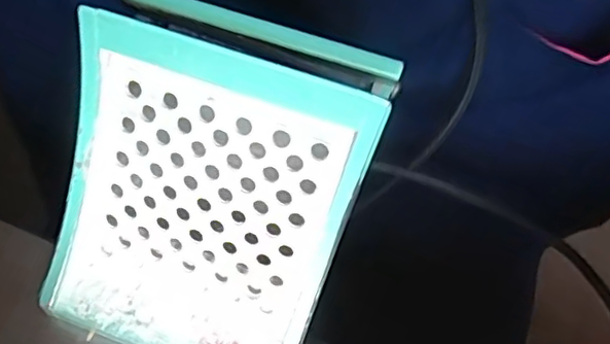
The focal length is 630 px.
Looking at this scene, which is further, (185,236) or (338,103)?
(185,236)

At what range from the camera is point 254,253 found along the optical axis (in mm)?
170

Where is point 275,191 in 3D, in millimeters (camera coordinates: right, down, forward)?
(-8, 5, 162)

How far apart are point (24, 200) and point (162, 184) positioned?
27.1 centimetres

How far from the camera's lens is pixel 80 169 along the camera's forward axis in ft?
0.542

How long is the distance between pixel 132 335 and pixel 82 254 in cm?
2.8

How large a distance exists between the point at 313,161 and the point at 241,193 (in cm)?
2.1

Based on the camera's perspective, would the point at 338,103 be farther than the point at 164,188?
No

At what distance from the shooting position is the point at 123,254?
0.581 feet

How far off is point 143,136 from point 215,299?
0.166 feet

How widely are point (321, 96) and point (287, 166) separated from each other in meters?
0.024

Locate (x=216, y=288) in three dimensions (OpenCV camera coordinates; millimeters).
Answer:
(-25, 33, 177)

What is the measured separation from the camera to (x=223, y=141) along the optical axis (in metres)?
0.159

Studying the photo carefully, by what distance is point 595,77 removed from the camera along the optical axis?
29.8cm

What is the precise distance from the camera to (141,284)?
0.175 meters

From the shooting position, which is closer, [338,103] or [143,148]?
[338,103]

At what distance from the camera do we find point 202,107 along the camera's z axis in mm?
157

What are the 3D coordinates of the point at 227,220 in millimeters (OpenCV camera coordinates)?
(-21, 13, 167)

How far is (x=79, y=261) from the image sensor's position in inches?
7.00

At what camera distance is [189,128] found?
15.9 centimetres

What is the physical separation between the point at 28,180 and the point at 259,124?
295 mm
